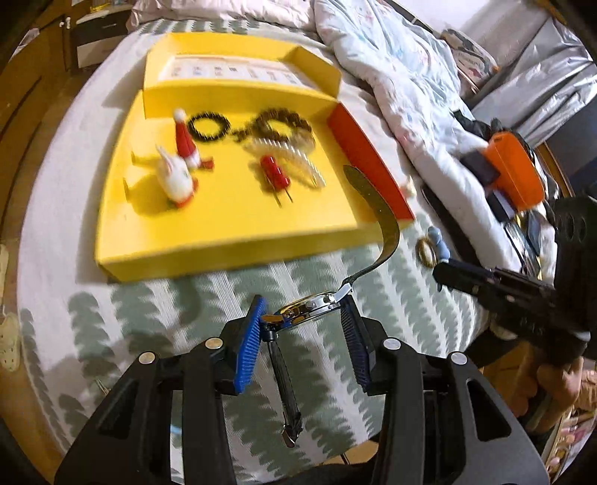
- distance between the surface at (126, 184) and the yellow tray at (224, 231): 13.4 cm
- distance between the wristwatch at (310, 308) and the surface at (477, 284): 12.8 cm
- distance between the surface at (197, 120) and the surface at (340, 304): 32.8 cm
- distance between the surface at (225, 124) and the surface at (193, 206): 14.8 cm
